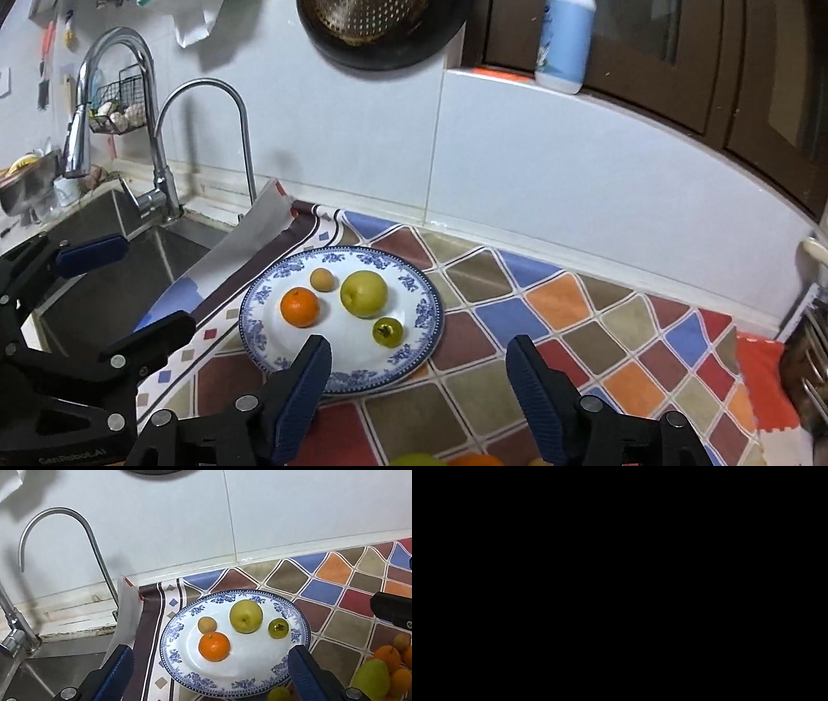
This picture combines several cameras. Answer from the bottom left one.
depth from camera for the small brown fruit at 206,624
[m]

0.345 metres

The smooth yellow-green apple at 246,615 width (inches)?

1.9 inches

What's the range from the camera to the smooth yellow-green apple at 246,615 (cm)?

31.8 centimetres

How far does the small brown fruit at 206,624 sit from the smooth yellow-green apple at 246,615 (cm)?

6.4 centimetres

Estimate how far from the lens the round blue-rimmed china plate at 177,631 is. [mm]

355 millimetres

